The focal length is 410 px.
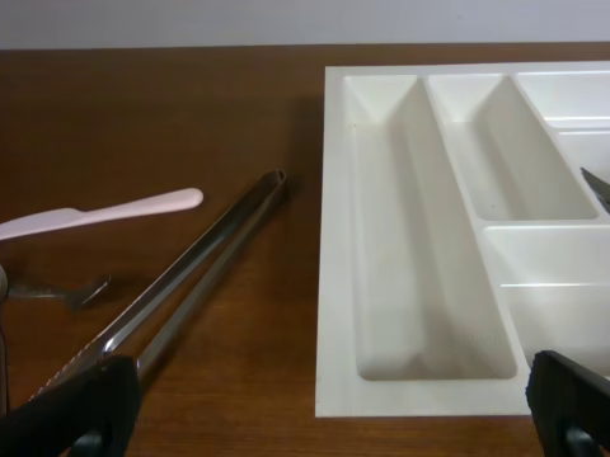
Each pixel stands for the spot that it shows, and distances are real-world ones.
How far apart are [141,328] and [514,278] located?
241 millimetres

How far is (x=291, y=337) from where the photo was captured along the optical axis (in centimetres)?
25.4

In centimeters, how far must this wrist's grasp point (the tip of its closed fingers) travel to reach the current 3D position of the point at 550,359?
4.8

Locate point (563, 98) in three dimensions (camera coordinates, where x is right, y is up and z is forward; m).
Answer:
(0.254, 0.128, 0.384)

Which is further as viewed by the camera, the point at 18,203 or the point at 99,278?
the point at 18,203

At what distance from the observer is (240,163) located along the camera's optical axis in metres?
0.385

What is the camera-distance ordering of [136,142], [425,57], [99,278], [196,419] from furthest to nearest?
[425,57]
[136,142]
[99,278]
[196,419]

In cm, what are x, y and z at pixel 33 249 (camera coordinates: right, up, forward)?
(-20.3, -1.6, 32.5)

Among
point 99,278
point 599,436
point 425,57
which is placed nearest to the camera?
point 599,436

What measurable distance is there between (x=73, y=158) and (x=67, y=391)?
388 mm

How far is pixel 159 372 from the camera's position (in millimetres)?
245

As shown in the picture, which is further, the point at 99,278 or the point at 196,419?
the point at 99,278

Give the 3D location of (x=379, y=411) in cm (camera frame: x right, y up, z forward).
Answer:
(3.2, -7.9, 17.4)

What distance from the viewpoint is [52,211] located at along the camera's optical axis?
13.94 inches

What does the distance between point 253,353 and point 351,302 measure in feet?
0.245

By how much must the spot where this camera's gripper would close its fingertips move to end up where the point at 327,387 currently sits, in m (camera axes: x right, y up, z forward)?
(0.004, -0.037, 0.087)

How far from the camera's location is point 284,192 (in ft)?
1.151

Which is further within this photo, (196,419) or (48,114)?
(48,114)

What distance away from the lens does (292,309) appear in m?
0.268

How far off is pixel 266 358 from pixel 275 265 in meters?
0.071

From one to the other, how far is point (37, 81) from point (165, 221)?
342 mm

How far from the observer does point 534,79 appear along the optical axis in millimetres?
374

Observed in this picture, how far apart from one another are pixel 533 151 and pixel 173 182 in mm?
303

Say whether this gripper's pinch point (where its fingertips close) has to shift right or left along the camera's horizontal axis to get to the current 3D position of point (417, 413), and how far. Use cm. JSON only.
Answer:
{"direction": "right", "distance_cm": 4.2}

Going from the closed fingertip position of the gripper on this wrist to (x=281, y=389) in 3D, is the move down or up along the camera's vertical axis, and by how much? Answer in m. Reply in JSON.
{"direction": "down", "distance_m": 0.056}

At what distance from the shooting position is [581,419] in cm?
7.3

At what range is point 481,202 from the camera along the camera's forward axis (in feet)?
1.067
